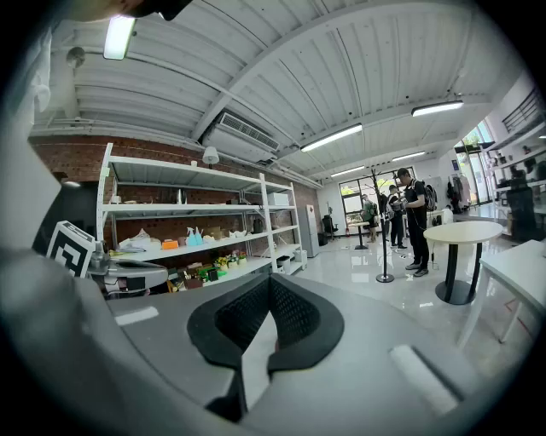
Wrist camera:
Need depth of the surface at (337,213) from the camera. Use a full sentence.
The scene depth at the surface at (337,213) is 5.37 m.
Of the two, the surface at (166,185) and the surface at (301,123), which is closest to the camera? Use a full sentence.
Between the surface at (166,185) and the surface at (301,123), the one that comes first in depth is the surface at (166,185).
Less than 2.7 m from the camera: is that where the surface at (204,150) is?
yes
I'm checking: the surface at (236,155) further than 5.2 m from the camera?
no
What's the distance to the surface at (220,113) from the camera position? Use a full sentence.
Measured from the camera, the surface at (220,113) is 1.49 m away.
If you stretched a string from the surface at (301,123) straight to the surface at (204,150), how long would it be? Use a full sentence.
The straight-line distance between the surface at (301,123) and the surface at (204,150) is 1.74 m.
how far is the surface at (236,155) from the surface at (235,183) in real life
Use a full sentence.
Taking depth into account, the surface at (235,183) and the surface at (236,155) are 0.73 m apart.
